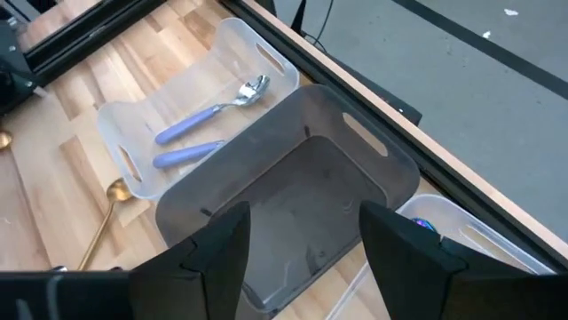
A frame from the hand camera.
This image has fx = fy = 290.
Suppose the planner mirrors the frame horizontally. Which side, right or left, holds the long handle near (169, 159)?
right
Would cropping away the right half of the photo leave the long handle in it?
yes
